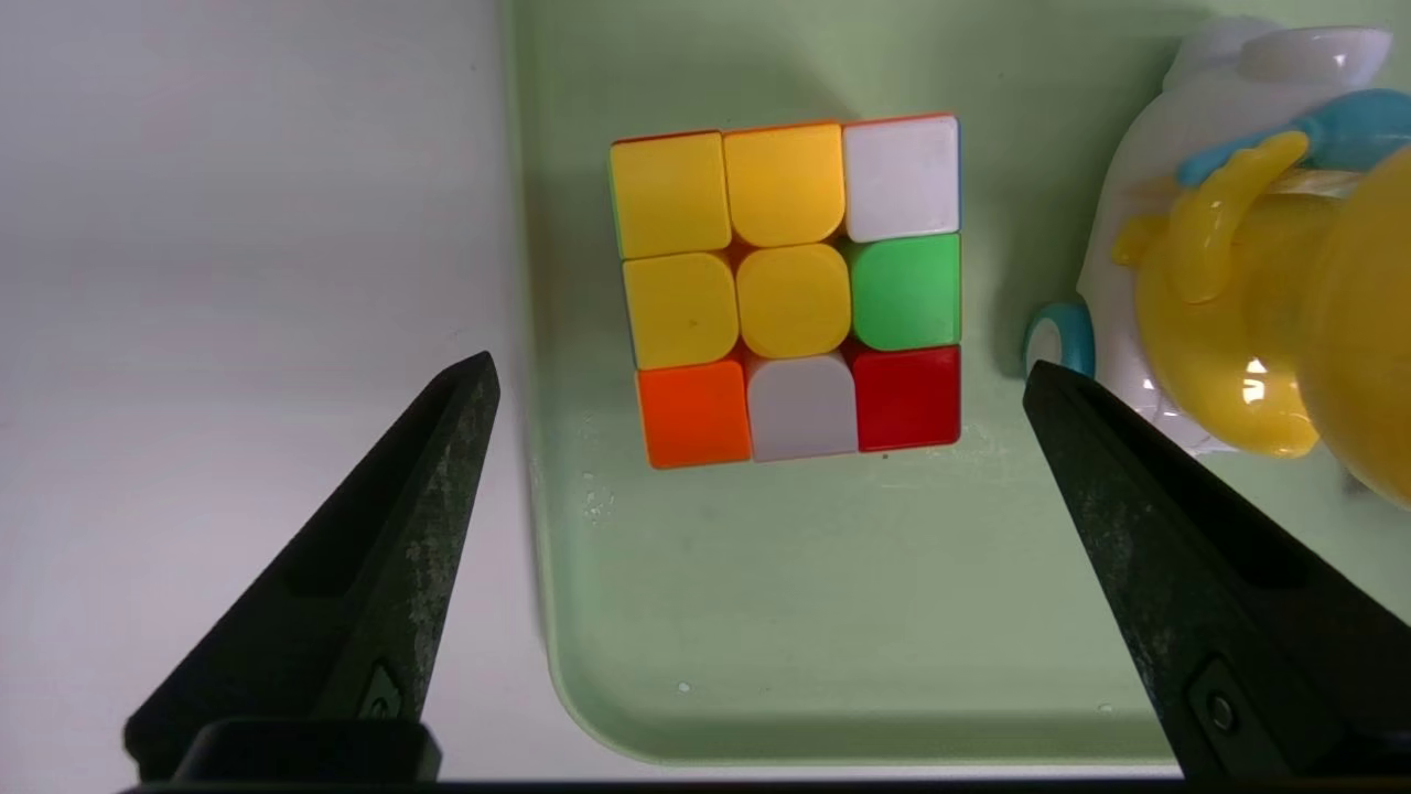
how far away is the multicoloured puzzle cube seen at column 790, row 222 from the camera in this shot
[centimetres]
11.5 cm.
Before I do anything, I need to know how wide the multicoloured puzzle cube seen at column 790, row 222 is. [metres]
0.055 m.
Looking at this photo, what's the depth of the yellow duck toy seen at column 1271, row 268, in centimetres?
11.6 cm.
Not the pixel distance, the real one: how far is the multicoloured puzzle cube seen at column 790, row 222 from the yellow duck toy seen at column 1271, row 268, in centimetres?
8.0 cm.
